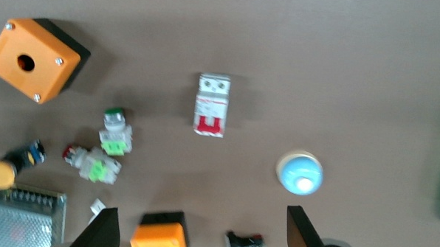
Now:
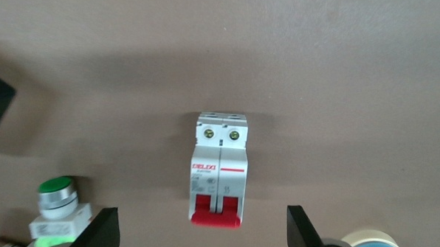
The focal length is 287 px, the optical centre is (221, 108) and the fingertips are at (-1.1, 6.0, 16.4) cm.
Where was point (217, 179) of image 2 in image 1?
[211, 108]
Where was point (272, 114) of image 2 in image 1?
[245, 76]
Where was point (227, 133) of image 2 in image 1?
[218, 84]
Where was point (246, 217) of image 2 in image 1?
[227, 138]
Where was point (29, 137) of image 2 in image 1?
[97, 82]
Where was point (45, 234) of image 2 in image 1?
[108, 140]
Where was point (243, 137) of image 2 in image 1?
[227, 87]
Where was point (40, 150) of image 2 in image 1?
[103, 90]
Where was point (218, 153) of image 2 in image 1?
[212, 95]
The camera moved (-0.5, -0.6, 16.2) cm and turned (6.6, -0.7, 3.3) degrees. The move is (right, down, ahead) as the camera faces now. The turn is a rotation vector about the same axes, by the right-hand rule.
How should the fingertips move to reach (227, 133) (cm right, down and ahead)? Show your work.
Same point in image 1: (218, 84)
Lens distortion: small
Corrected for the turn = (218, 84) rotated by (-6.6, 0.7, -3.3) degrees = (221, 117)
Parallax in y = 117 − 133 = -16 px
Pixels from centre = 117 − 108 = 9 px
Depth = (focal length × move down − pixels from centre × move ahead) ÷ parallax = (287 × (-0.6) − 9 × 16.2) ÷ (-16) = (-172.2 − 145.8) ÷ (-16) = -318 ÷ (-16) = 19.9 cm
Right of the camera = (x − centre x) × depth ÷ focal length = (227 − 221) × 19.9 ÷ 287 = 0.4 cm
Down from the camera = (y − centre y) × depth ÷ focal length = (133 − 108) × 19.9 ÷ 287 = 1.7 cm
From the fingertips = (right, down, depth) − fingertips = (0.4, 1.7, 19.9) − (-1.1, 6.0, 16.4) = (1.5, -4.3, 3.5) cm
Between the fingers? no
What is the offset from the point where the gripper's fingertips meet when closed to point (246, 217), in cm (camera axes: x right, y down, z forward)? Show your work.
Same point in image 1: (227, 138)
Lens distortion: small
Corrected for the turn = (227, 138) rotated by (-6.6, 0.7, -3.3) degrees = (233, 171)
Parallax in y = 171 − 217 = -46 px
Pixels from centre = 171 − 108 = 63 px
Depth = (focal length × move down − pixels from centre × move ahead) ÷ parallax = (287 × (-0.6) − 63 × 16.2) ÷ (-46) = (-172.2 − 1020.6) ÷ (-46) = -1192.8 ÷ (-46) = 25.9 cm
Right of the camera = (x − centre x) × depth ÷ focal length = (246 − 221) × 25.9 ÷ 287 = 2.3 cm
Down from the camera = (y − centre y) × depth ÷ focal length = (217 − 108) × 25.9 ÷ 287 = 9.8 cm
From the fingertips = (right, down, depth) − fingertips = (2.3, 9.8, 25.9) − (-1.1, 6.0, 16.4) = (3.4, 3.8, 9.5) cm
Between the fingers? no
